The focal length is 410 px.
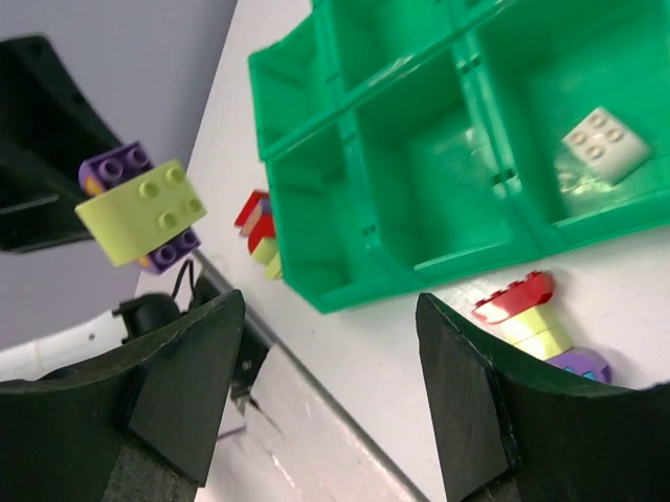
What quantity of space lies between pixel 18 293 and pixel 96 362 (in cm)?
78.0

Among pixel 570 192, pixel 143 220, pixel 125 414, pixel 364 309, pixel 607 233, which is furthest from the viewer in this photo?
pixel 364 309

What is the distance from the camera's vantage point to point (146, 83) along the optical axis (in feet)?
2.172

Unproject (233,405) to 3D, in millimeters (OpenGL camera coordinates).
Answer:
(-165, -236, -616)

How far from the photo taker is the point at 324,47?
1.298ft

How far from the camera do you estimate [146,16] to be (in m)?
0.617

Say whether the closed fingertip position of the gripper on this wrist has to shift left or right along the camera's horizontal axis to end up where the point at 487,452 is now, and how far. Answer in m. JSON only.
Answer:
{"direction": "right", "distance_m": 0.032}

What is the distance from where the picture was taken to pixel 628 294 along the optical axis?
0.296 metres

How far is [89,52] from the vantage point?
0.594 m

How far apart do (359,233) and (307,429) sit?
9.89 inches

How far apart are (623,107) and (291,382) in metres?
0.448

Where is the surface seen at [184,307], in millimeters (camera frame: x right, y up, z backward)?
(-276, -103, -714)

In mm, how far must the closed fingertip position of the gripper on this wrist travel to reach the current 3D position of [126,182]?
124

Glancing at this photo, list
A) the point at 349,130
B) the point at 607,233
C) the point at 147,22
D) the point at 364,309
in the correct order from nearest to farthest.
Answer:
the point at 607,233 → the point at 349,130 → the point at 364,309 → the point at 147,22

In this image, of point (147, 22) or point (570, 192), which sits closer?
point (570, 192)

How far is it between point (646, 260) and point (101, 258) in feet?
2.658

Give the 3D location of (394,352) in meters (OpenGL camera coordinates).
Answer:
(0.053, -0.109, -0.428)

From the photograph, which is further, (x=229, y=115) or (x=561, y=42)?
(x=229, y=115)

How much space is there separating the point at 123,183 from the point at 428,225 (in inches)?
11.01

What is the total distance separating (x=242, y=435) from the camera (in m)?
0.602

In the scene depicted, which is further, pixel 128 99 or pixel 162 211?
pixel 128 99

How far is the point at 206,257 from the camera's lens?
68.0 cm

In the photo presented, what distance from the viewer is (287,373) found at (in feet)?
1.741

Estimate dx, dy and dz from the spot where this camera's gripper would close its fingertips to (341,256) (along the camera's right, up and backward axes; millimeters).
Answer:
(4, 9, -329)

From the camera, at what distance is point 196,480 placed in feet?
0.342

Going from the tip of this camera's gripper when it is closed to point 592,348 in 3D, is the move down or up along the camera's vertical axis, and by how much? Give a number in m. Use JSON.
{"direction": "down", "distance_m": 0.058}

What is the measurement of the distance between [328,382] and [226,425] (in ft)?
0.781
